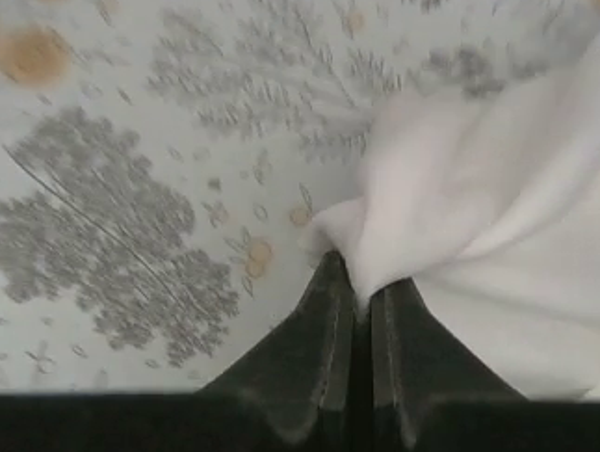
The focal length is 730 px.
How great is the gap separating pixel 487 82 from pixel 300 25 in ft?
0.307

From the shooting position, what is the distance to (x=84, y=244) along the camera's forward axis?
34.1 cm

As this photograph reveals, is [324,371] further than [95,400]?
Yes

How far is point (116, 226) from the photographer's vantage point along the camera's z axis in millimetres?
341

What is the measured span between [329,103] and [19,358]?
179 mm

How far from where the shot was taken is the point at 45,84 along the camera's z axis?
0.350 meters

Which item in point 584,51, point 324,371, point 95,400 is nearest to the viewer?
point 95,400

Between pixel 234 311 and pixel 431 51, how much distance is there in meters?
0.151

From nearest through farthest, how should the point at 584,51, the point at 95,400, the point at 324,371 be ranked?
the point at 95,400
the point at 324,371
the point at 584,51

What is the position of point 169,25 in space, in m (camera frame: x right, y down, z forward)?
(-0.061, -0.096, 0.349)

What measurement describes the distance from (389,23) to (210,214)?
0.123 meters

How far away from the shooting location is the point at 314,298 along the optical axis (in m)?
0.115

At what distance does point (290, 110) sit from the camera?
341mm

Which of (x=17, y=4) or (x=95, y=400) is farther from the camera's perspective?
(x=17, y=4)

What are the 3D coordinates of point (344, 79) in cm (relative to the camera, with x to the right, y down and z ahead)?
(2.1, -6.9, 34.1)

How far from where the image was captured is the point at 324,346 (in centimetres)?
9.4

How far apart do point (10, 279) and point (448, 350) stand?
0.954 feet

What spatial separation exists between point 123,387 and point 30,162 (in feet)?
0.364

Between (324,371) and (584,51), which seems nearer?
(324,371)

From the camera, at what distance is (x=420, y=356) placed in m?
0.090

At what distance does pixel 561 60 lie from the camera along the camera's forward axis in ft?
1.098

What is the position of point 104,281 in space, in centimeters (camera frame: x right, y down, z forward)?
(-8.6, 2.4, 33.9)

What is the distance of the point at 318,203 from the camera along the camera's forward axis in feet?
1.103
